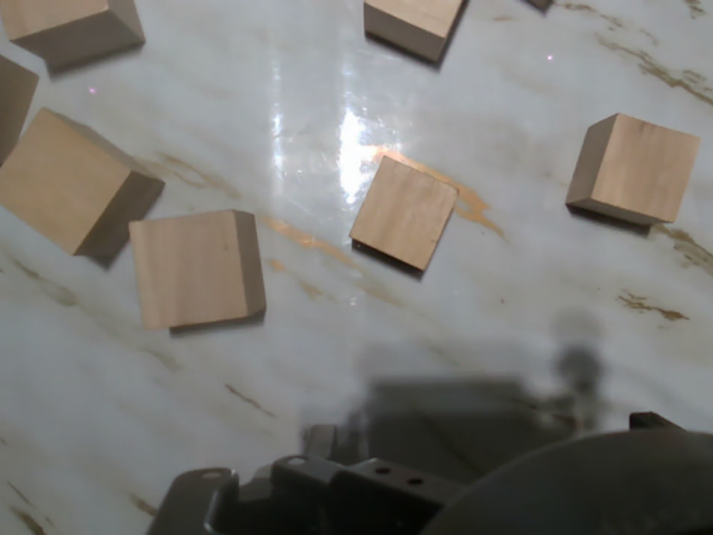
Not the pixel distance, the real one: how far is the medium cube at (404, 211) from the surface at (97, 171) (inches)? 6.7 in
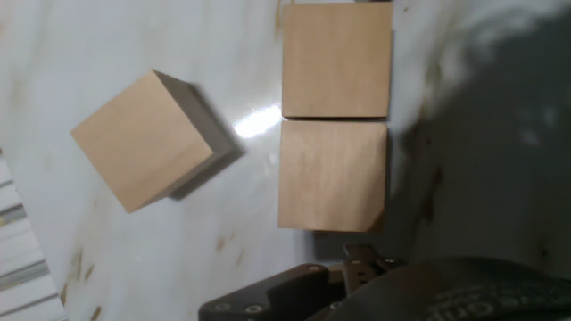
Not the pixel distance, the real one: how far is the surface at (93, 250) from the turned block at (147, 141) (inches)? 4.7 in
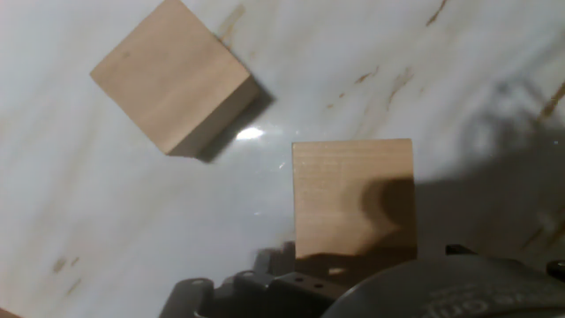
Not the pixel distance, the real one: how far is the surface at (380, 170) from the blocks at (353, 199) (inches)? 0.8 in
